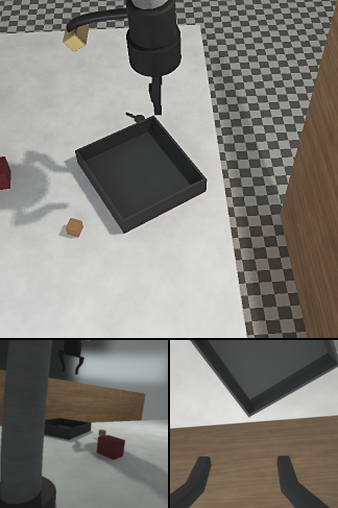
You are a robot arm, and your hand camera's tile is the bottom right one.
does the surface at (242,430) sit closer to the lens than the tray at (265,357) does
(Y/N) N
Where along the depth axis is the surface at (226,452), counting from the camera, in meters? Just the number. 0.862
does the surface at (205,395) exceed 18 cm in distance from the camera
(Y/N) Y
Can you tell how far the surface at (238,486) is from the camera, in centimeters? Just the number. 68.7
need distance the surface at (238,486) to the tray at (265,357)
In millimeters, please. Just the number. 514
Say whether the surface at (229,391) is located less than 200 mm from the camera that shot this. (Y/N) N
